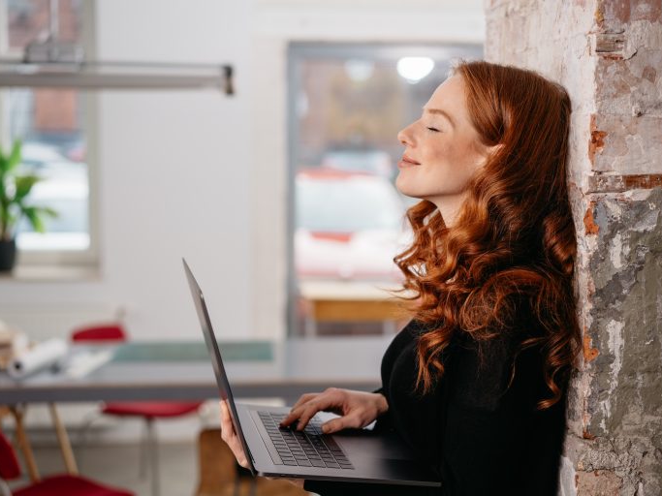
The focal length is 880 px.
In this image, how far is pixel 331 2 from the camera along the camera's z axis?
5.27 meters

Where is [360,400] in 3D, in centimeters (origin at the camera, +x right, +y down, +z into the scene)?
(6, 29, 170)

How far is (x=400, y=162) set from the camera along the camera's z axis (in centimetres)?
152

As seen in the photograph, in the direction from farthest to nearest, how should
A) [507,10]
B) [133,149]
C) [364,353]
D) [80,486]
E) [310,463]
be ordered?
[133,149], [364,353], [80,486], [507,10], [310,463]

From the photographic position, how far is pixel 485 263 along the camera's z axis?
141 centimetres

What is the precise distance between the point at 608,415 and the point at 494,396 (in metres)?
0.21

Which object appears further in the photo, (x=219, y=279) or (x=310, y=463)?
(x=219, y=279)

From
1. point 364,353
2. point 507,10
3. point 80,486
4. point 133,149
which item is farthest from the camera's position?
point 133,149

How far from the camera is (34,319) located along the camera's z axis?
506 cm

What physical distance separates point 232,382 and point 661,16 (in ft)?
7.60

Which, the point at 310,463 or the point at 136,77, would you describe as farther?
the point at 136,77

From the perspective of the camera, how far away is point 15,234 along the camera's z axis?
5326 mm

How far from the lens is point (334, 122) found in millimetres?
5789

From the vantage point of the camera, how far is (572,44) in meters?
1.44

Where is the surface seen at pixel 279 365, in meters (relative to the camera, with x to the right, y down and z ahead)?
(-0.21, 0.48, 3.62)

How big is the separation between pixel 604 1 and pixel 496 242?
410 millimetres

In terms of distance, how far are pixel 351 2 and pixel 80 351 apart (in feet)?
8.74

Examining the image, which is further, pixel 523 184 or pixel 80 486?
pixel 80 486

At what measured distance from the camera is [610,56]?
136 cm

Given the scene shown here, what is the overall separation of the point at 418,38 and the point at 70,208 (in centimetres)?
240

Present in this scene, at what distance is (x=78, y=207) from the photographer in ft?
18.0

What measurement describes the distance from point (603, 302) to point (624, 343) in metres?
0.07

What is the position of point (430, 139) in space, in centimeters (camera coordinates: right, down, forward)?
(17, -18, 150)
